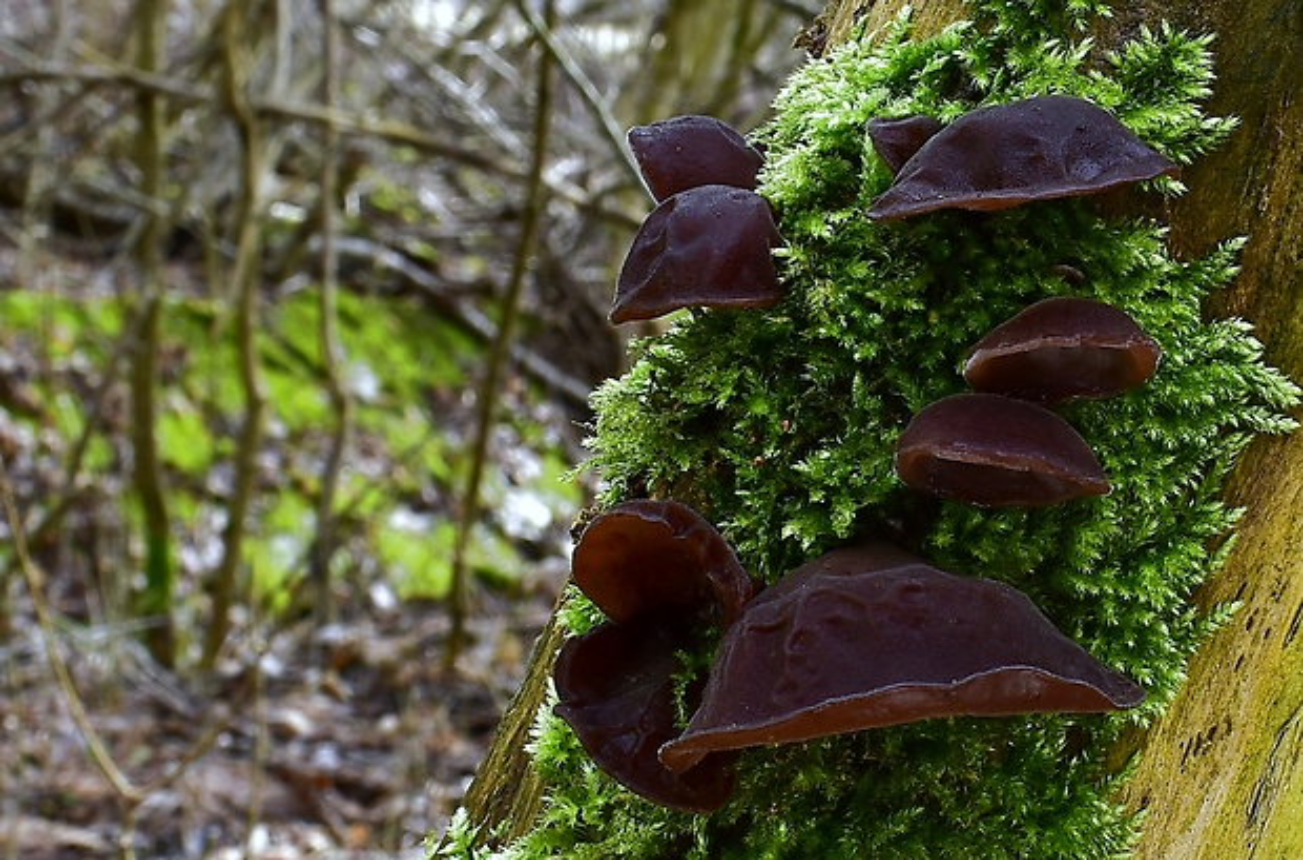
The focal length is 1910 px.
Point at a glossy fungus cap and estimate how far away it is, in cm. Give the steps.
Location: (887, 657)
Edge pixels: (711, 673), (1131, 682)
Apparent size = √((1131 − 711)² + (682 − 673)²) = 420 px
Actual size ≈ 5.8 cm
Depth = focal length × actual size ÷ apparent size = 1910 × 5.8 ÷ 420 = 26.4 cm
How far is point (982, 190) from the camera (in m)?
0.290
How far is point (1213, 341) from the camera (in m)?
0.307
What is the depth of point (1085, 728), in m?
0.299
